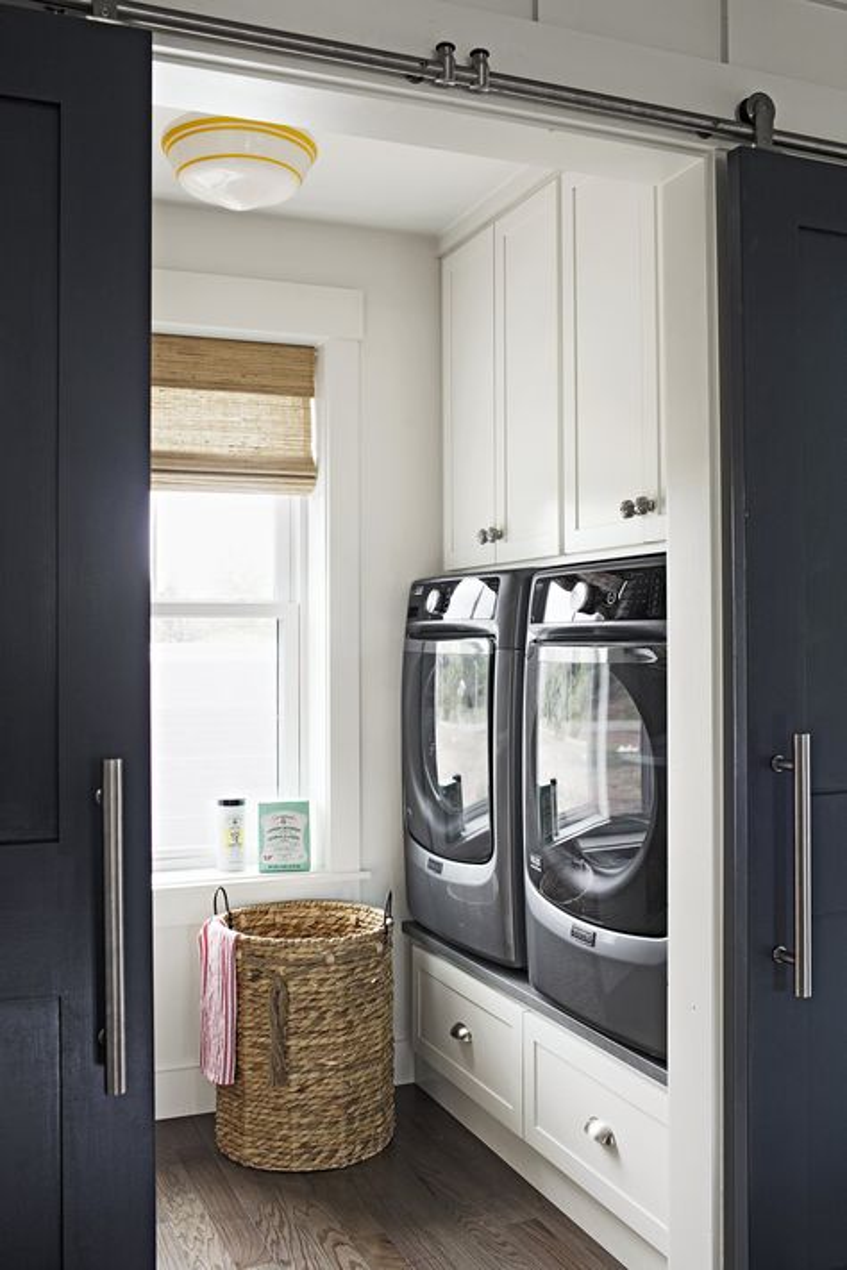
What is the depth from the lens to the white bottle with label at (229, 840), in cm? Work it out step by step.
Edge pixels: (231, 797), (231, 873)
Actual size across the line of sight ≈ 21.8 cm
Size in the image = 873 - 797 = 76 px
Focal length ≈ 1230 px
Depth = focal length · actual size / size in the image = 1230 · 21.8 / 76 = 352.8 cm
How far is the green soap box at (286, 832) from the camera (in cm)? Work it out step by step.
Edge pixels: (283, 801), (283, 873)
Actual size across the line of sight ≈ 21.0 cm
Size in the image = 873 - 801 = 72 px
Depth = focal length · actual size / size in the image = 1230 · 21.0 / 72 = 358.8 cm
